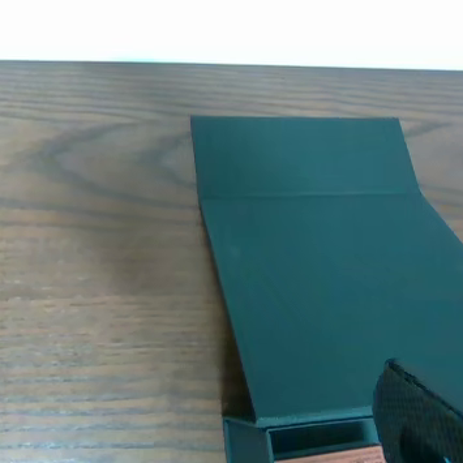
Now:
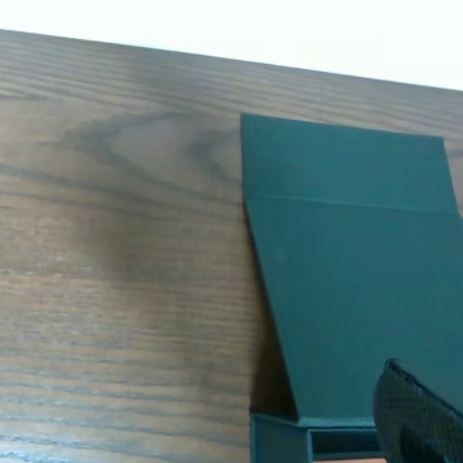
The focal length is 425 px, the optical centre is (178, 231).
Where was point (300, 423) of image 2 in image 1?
[258, 423]
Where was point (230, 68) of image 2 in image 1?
[176, 72]
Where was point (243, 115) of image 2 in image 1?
[192, 118]
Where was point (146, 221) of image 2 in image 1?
[102, 234]
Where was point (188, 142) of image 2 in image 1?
[139, 151]
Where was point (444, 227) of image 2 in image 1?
[405, 208]
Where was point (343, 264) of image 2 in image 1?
[302, 256]
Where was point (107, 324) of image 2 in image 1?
[70, 342]
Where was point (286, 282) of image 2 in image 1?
[242, 281]
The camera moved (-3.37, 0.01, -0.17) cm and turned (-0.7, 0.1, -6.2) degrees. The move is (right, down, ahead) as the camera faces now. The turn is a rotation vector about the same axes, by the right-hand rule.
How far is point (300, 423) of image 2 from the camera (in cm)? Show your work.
Same point in image 1: (258, 423)
Lens distortion: small
With the camera's turn undone = (258, 423) rotated by (0.7, -0.1, 6.2) degrees = (236, 424)
Disparity in x = 236 - 300 = -64 px
Pixels from centre = 236 - 178 = 58 px
Depth = (focal length · move right - pixels from centre · move ahead) / disparity = (425 · (-3.37) - 58 · (-0.17)) / (-64) = (-1432.25 - (-9.86)) / (-64) = -1422.39 / (-64) = 22.2 cm
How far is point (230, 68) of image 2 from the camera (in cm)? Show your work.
Same point in image 1: (176, 72)
Lens distortion: small
With the camera's turn undone = (176, 72) rotated by (0.7, -0.1, 6.2) degrees = (193, 67)
Disparity in x = 193 - 230 = -37 px
Pixels from centre = 193 - 178 = 15 px
Depth = (focal length · move right - pixels from centre · move ahead) / disparity = (425 · (-3.37) - 15 · (-0.17)) / (-37) = (-1432.25 - (-2.55)) / (-37) = -1429.7 / (-37) = 38.6 cm
